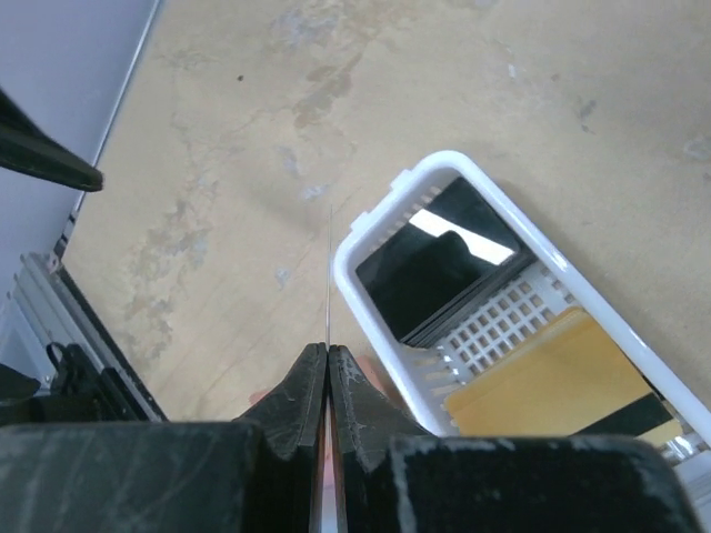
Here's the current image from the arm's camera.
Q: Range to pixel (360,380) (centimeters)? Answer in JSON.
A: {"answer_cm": 10.8}
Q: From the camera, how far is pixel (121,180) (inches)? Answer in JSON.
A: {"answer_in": 21.0}
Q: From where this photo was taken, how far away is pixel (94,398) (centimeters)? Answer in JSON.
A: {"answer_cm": 47.5}
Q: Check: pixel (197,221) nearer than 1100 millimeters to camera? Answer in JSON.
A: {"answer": true}
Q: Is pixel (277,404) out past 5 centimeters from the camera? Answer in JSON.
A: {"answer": true}
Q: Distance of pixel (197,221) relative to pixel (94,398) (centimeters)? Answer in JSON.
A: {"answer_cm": 21.4}
